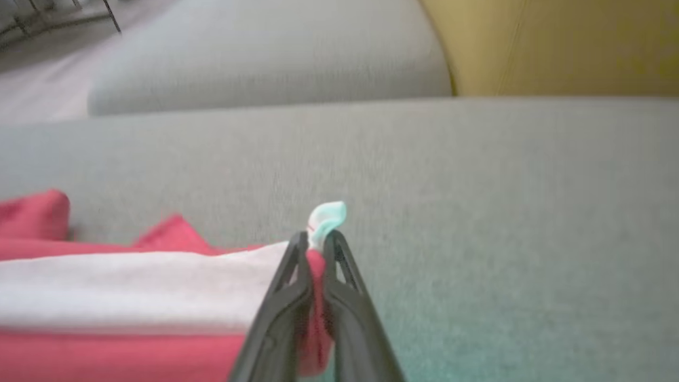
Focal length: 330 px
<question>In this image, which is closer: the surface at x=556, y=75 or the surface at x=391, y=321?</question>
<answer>surface at x=391, y=321</answer>
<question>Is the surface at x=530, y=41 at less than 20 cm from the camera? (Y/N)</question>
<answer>N</answer>
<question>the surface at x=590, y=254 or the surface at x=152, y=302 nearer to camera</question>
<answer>surface at x=152, y=302</answer>
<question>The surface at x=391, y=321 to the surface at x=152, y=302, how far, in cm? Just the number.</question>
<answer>9.4</answer>
